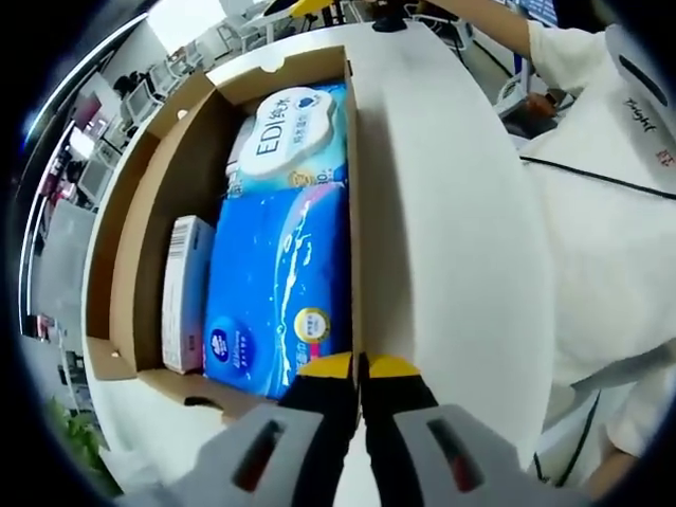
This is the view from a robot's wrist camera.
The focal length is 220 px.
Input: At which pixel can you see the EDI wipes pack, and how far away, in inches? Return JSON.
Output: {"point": [290, 131], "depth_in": 5.9}
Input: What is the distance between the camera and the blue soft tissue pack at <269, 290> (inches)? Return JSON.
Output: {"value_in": 4.7}
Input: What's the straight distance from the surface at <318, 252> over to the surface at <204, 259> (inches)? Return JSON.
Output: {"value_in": 3.9}
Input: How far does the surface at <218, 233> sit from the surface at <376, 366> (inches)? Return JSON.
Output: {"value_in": 5.3}
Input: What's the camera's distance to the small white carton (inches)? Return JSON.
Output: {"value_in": 5.3}
